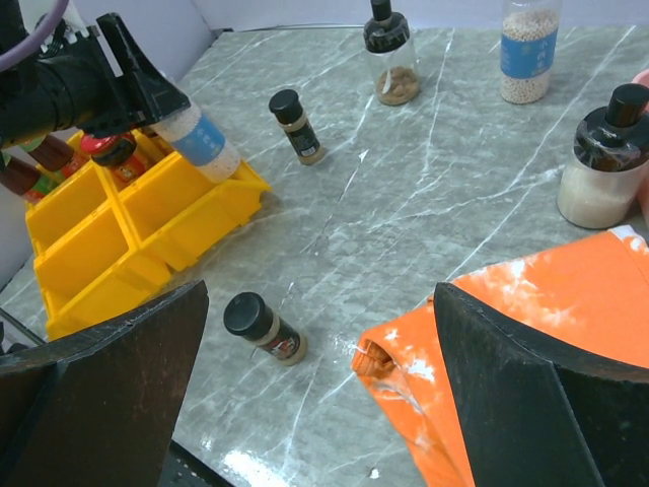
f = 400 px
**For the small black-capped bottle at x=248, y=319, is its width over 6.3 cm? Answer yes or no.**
no

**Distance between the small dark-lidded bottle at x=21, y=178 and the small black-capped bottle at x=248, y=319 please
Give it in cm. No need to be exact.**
53 cm

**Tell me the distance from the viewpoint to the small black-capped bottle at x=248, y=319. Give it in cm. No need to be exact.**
35 cm

